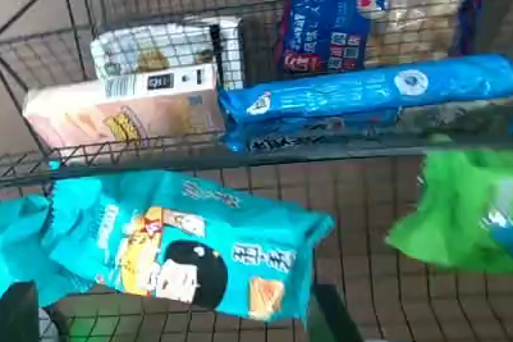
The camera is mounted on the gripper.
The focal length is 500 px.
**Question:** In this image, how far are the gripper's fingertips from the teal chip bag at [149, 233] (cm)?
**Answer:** 5.0 centimeters, roughly.

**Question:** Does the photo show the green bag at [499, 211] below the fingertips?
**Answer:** No.

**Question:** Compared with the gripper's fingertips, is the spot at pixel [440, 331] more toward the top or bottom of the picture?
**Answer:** The spot at pixel [440, 331] is closer to the bottom edge than the gripper's fingertips.

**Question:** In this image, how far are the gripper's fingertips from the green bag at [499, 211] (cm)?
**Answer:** 11.8 centimeters, roughly.

